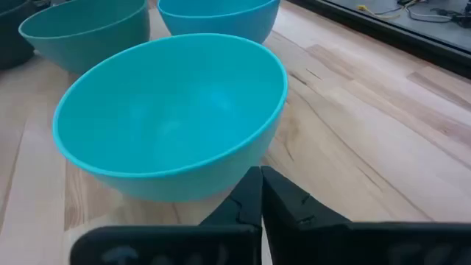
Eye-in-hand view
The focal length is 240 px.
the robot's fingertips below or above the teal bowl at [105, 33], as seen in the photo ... below
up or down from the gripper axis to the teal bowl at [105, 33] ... up
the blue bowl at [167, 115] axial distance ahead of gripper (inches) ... 4.6
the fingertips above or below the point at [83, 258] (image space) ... above
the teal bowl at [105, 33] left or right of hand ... left
